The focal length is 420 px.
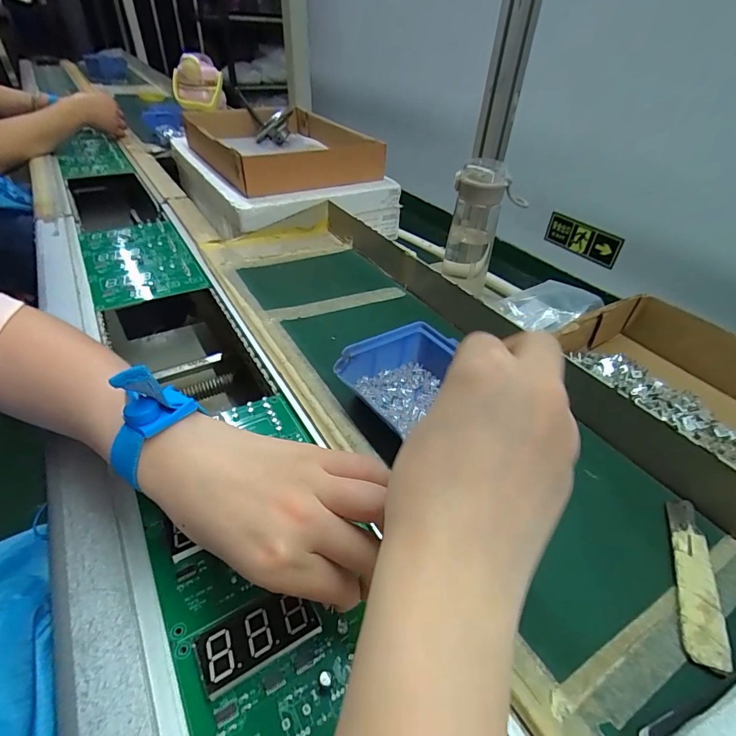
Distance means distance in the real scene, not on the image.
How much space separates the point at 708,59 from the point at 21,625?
1.618 metres

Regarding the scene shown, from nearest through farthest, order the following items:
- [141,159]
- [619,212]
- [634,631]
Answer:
1. [634,631]
2. [141,159]
3. [619,212]

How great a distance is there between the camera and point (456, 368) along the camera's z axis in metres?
0.163

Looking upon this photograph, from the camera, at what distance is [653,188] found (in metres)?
1.440

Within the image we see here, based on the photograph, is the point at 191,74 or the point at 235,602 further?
the point at 191,74

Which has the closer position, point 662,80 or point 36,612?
point 36,612

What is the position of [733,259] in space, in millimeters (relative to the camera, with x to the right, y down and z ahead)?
(1380, -410, 1578)

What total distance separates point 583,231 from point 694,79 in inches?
28.16

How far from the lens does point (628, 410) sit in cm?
30.9

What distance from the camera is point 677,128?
1.215 m

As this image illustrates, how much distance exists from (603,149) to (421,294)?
4.031 ft

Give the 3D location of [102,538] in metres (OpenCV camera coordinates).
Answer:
(-0.161, 0.104, 0.253)

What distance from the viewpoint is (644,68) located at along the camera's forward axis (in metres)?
1.020

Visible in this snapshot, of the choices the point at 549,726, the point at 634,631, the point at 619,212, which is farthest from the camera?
the point at 619,212

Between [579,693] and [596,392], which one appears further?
[596,392]

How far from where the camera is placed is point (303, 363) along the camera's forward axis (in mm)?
384

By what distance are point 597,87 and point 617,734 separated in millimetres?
1334

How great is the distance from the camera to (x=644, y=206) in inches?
59.83

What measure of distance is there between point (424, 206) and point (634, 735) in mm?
2753

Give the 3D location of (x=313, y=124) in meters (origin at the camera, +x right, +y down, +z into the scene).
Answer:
(-0.115, -0.516, 0.886)

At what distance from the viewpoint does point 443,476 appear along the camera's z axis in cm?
14.8

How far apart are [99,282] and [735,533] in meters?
0.642

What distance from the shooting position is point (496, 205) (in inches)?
23.89
